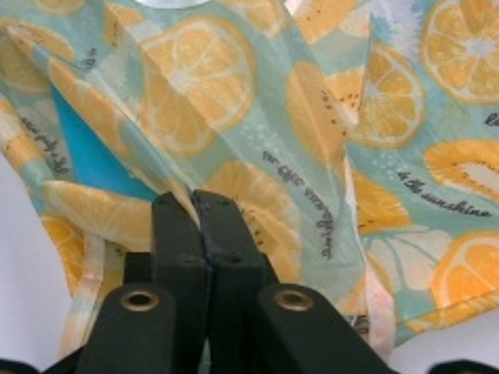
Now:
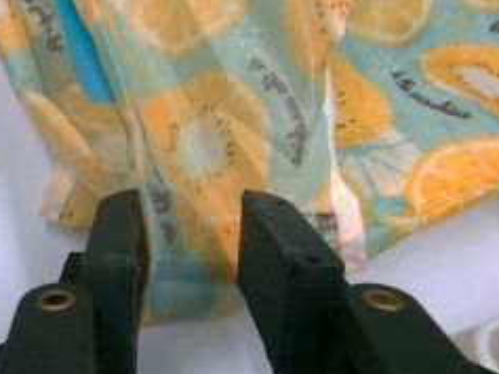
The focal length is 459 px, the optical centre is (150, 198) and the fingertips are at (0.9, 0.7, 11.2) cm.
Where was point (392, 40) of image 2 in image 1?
[392, 142]
